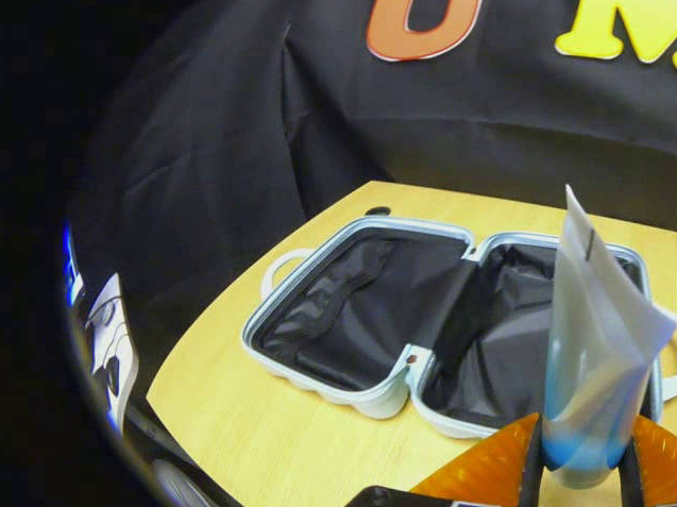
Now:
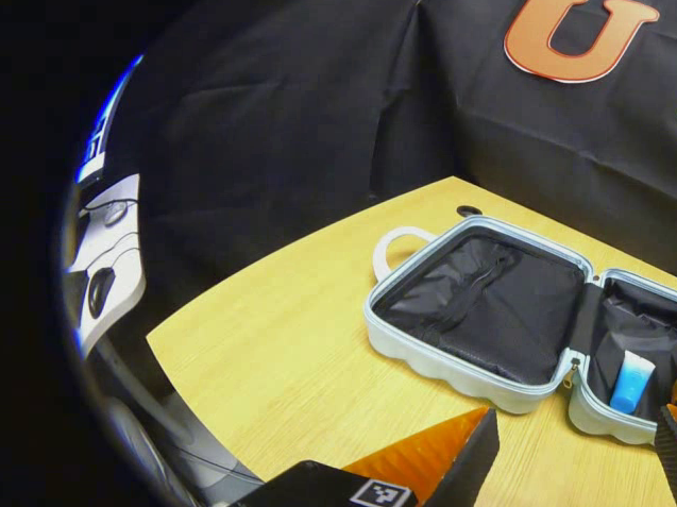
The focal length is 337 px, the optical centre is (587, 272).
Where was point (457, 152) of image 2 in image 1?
[367, 157]
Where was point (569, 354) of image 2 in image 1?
[408, 351]
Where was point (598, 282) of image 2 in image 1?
[475, 255]
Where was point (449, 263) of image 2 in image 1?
[328, 274]
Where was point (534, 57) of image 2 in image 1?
[396, 45]
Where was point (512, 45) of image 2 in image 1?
[374, 41]
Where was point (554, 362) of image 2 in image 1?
[395, 362]
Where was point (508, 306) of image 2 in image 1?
[374, 305]
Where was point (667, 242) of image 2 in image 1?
[594, 187]
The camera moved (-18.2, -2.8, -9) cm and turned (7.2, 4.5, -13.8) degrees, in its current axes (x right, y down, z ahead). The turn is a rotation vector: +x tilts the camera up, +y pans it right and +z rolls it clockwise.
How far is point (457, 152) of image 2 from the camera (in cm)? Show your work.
Match in image 1: (367, 157)
Lens distortion: too large to triangulate
Depth by eye ≈ 71.8 cm
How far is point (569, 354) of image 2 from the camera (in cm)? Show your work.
Match in image 1: (408, 351)
Lens distortion: too large to triangulate
Depth by eye ≈ 33.5 cm
